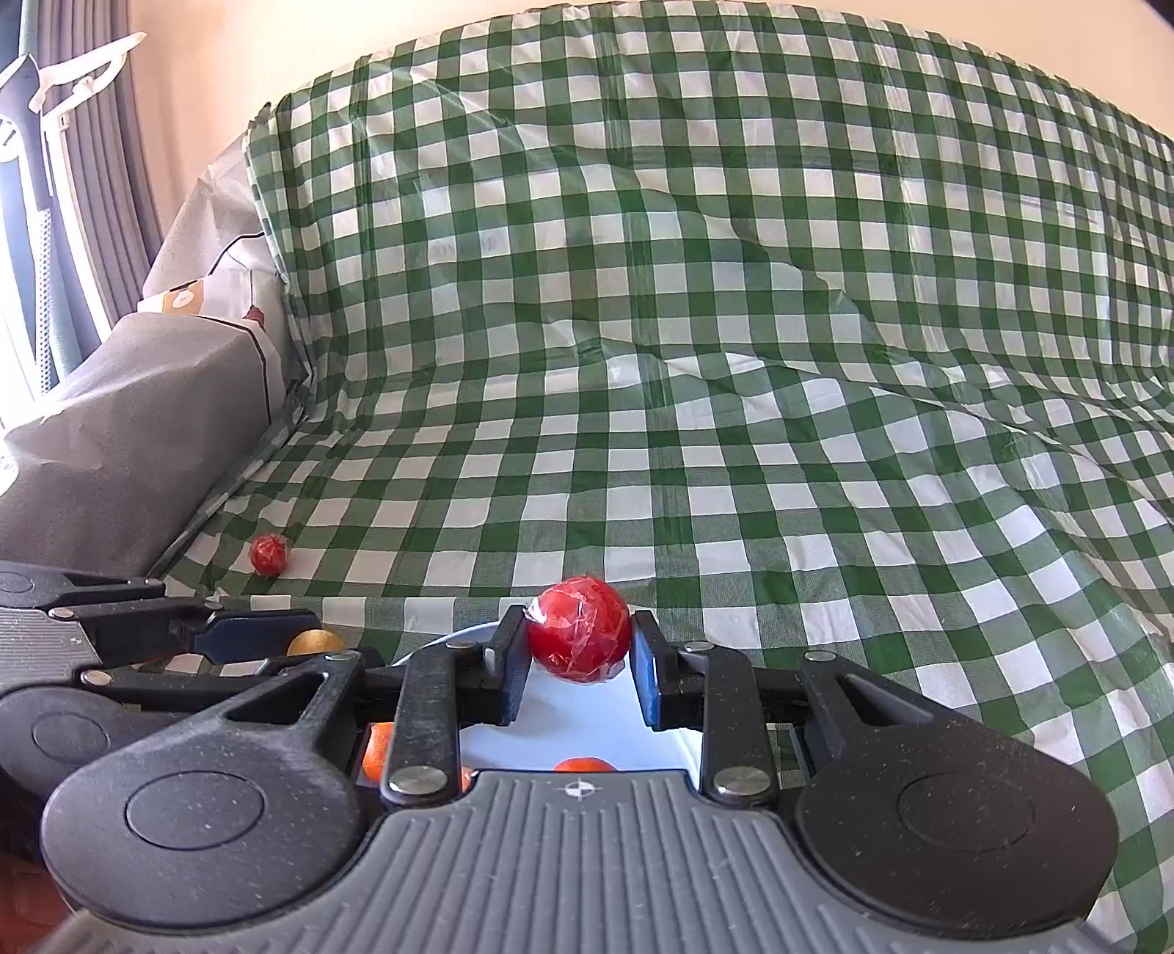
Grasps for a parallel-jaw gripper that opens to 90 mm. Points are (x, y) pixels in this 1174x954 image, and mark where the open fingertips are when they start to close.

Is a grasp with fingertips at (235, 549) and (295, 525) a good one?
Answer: No

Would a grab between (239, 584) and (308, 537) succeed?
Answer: Yes

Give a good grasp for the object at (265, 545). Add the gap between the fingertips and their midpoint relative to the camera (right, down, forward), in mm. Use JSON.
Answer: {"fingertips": [[243, 578], [308, 551]], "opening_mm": 60, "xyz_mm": [-232, 56, 375]}

